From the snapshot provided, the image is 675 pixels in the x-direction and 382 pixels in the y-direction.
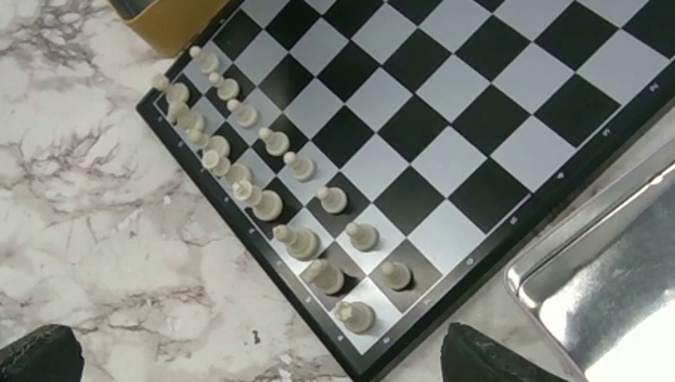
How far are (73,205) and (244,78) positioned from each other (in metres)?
0.18

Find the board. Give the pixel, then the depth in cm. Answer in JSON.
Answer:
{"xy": [480, 60], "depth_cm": 39.5}

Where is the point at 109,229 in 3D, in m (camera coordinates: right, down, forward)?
(-0.178, 0.030, 0.489)

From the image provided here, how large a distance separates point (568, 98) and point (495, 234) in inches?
3.28

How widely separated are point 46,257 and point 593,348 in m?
0.41

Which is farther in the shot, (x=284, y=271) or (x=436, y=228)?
(x=284, y=271)

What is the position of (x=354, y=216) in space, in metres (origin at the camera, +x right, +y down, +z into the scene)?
(0.009, 0.016, 0.394)

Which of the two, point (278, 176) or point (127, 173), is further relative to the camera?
point (127, 173)

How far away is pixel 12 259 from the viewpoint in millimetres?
522

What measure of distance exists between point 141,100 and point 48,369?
15.83 inches

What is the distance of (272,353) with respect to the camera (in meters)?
0.40

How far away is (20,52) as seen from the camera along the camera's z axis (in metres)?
0.60

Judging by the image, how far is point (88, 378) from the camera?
452 mm

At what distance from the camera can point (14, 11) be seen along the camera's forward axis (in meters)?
0.62

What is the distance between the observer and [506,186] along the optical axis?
1.198ft

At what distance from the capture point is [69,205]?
0.52m

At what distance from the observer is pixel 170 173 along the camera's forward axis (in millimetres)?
482

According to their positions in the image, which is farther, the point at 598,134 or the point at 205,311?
the point at 205,311
